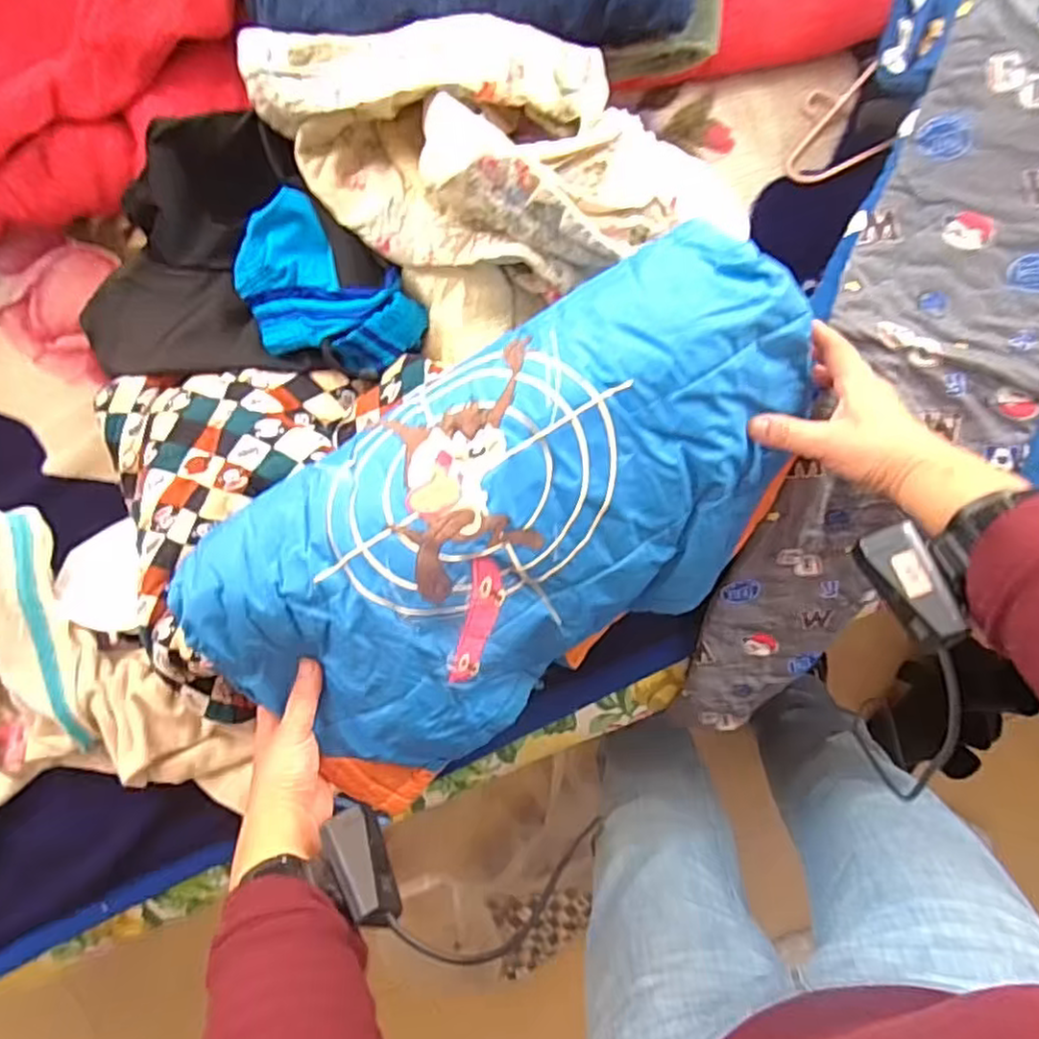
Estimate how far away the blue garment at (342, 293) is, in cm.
56.1
